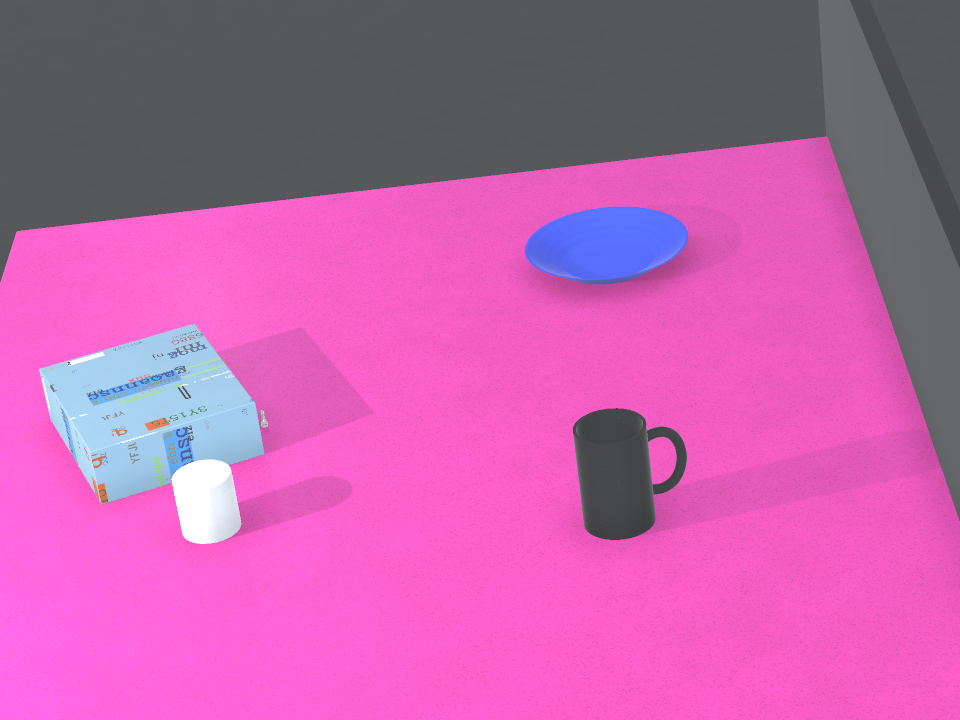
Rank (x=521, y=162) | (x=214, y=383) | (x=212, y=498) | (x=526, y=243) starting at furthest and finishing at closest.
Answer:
(x=521, y=162)
(x=526, y=243)
(x=214, y=383)
(x=212, y=498)

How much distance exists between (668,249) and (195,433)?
0.616 metres

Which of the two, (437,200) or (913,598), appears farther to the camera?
(437,200)

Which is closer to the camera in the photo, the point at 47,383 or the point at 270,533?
the point at 270,533

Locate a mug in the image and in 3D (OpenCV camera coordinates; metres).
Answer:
(620,472), at (0.128, 0.103, 2.390)

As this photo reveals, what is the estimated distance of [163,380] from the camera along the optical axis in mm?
2676

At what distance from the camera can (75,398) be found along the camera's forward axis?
2.665 metres

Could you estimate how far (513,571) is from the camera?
2399mm

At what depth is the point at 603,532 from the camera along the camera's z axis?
2.425 m

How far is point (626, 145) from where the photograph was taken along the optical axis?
17.485 feet

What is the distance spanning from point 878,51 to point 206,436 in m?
0.778

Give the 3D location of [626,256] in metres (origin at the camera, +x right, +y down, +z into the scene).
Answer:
(0.164, -0.116, 2.930)

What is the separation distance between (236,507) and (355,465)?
0.147 meters

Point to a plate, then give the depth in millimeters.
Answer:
(606, 244), 2962 millimeters

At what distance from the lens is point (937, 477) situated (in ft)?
8.050

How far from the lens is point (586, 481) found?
240.9cm

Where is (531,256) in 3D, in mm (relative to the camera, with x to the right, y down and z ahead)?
(57, -115, 2916)

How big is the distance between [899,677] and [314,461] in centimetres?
69.2

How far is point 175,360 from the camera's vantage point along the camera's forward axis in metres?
2.712
